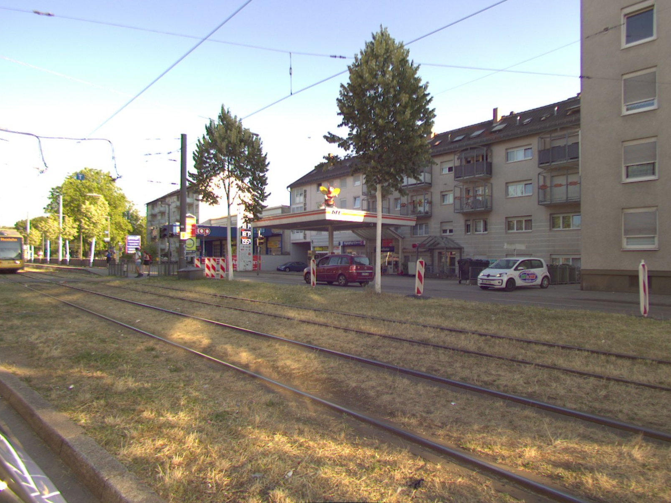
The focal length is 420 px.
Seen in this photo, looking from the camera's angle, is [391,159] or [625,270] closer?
[391,159]

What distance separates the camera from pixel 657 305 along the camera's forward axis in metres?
13.1

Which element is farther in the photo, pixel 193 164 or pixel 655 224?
pixel 193 164

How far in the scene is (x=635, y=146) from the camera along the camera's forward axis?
16.5 m

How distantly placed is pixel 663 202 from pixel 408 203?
27153 mm

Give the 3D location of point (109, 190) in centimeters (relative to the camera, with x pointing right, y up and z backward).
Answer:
(-4133, 1077, -7791)

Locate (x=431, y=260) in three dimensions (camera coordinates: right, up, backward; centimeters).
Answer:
(969, -85, -4160)

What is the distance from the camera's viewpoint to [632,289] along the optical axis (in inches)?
652

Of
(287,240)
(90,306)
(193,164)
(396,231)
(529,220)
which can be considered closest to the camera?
(90,306)

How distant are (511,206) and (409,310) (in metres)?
28.7

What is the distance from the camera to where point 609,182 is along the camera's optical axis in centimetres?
1712

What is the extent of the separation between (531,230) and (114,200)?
71458mm

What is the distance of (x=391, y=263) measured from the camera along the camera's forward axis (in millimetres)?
46284

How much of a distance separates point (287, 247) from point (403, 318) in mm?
52442

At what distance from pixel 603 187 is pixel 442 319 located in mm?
12709

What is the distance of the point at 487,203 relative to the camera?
121 ft

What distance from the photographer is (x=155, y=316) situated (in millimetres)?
10284

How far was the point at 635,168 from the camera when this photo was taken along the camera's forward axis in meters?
16.6

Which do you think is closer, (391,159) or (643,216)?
(391,159)

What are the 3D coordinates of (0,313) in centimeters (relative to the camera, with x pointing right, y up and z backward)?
(-793, -143, -1020)

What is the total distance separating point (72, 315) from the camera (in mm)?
10141

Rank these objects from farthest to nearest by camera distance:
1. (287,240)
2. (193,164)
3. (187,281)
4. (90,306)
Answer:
(287,240) → (187,281) → (193,164) → (90,306)

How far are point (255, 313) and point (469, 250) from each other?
103 feet
